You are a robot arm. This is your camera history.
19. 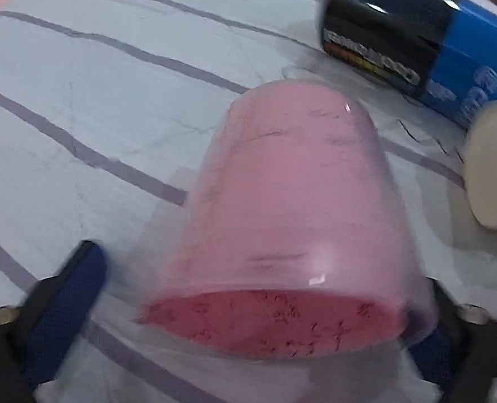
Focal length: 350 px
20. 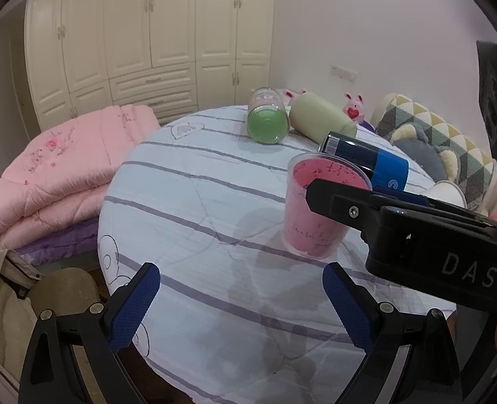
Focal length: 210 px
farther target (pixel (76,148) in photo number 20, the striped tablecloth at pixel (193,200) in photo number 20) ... pixel (76,148) in photo number 20
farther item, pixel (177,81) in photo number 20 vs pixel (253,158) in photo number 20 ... pixel (177,81) in photo number 20
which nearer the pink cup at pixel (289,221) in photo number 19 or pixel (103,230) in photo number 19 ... pink cup at pixel (289,221) in photo number 19
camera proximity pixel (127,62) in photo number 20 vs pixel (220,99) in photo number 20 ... pixel (127,62) in photo number 20
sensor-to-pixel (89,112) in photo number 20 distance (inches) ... 50.4
